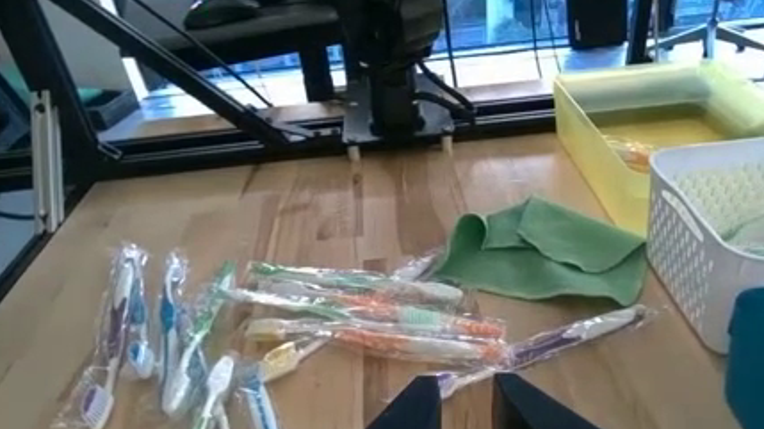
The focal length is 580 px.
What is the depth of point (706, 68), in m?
0.66
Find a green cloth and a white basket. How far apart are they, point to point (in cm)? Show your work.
Green cloth: pixel (536, 251), depth ≈ 47.4 cm
White basket: pixel (722, 182), depth ≈ 44.1 cm
Difference in the image plane ≈ 14.5 cm
Depth difference = 47.4 − 44.1 = 3.3 cm
Distance = √(difference in the image plane² + depth difference²) = √(14.5² + 3.3²) = 14.9 cm
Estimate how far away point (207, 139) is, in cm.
69.2
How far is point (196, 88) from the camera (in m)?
0.62
